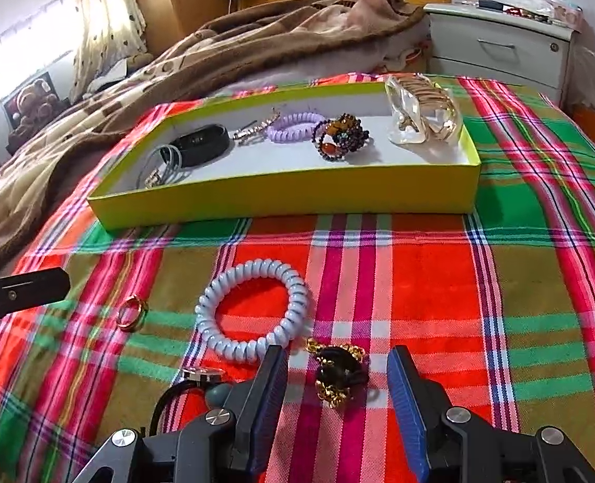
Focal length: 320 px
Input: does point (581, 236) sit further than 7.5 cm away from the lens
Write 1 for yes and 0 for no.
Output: 1
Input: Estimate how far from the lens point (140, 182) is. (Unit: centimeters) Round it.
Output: Close to 27 cm.
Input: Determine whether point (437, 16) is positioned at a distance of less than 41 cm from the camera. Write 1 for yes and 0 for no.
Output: 0
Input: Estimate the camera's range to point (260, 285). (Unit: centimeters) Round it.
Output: The depth is 16 cm.
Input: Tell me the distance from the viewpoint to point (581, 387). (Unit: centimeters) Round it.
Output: The camera is 8 cm from point (581, 387).
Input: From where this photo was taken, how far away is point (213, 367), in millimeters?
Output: Somewhere near 133 mm.
